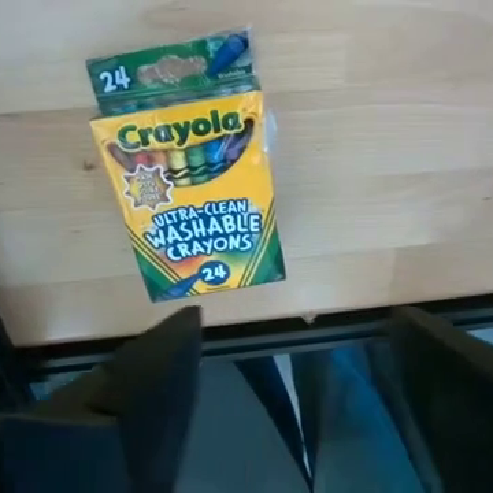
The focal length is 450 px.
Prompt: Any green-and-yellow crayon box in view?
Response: yes

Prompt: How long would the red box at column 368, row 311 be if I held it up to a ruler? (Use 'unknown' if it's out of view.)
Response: unknown

